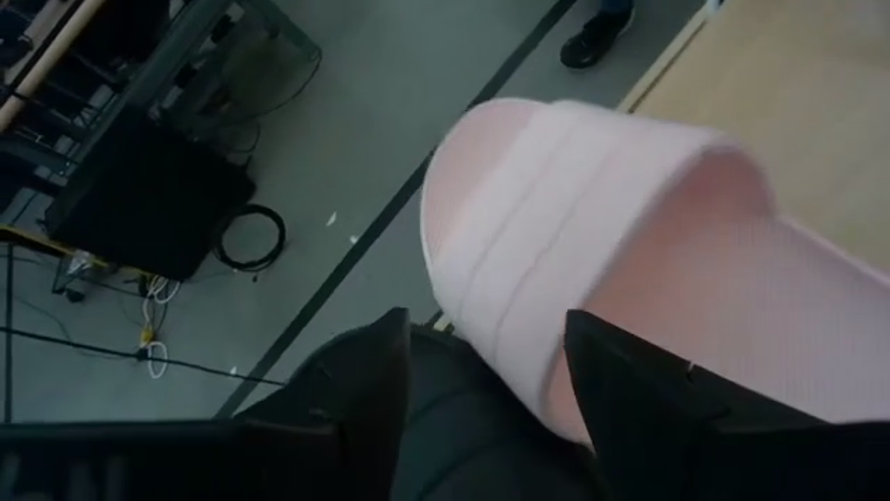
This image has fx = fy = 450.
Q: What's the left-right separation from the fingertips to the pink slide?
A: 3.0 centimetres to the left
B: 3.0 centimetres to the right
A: B
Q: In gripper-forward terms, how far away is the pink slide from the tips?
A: 2.1 centimetres
